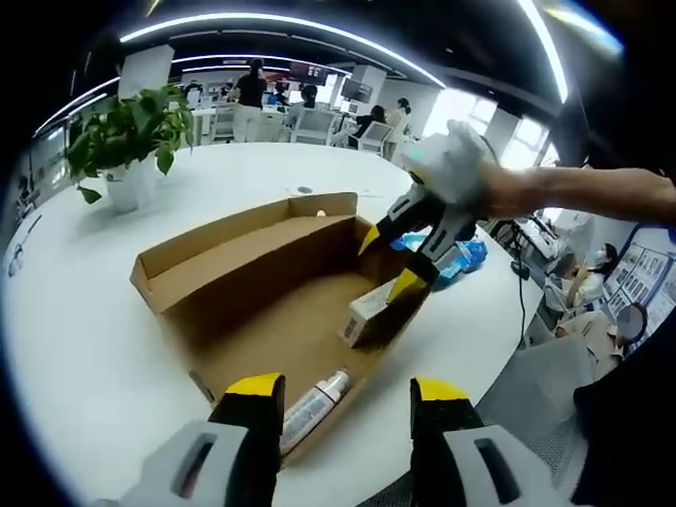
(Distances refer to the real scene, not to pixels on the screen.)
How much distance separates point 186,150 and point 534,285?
148.9 cm

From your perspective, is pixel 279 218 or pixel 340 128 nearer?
pixel 279 218

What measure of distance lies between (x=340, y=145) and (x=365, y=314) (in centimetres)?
326.6

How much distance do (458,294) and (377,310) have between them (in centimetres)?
26.5

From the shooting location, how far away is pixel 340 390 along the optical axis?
0.665 feet

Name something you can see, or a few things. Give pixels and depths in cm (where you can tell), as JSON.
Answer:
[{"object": "open cardboard shoe box", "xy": [227, 259], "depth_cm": 22.8}, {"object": "blue plastic bag", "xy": [459, 257]}, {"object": "round white table", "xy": [95, 349]}]

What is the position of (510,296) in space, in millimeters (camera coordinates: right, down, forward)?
(444, 56, 488)

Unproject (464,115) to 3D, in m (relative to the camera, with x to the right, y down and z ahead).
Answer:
(2.467, -3.399, 3.330)

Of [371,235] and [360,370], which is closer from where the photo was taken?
[360,370]

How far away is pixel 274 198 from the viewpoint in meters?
0.490

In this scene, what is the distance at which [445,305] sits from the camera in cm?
38.0

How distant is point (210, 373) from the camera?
190mm

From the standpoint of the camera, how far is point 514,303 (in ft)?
1.543

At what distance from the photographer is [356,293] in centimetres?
33.8

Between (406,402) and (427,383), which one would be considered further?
(406,402)

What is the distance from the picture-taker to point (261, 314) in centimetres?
26.5

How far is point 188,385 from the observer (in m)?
0.172

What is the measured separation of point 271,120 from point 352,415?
10.186 feet
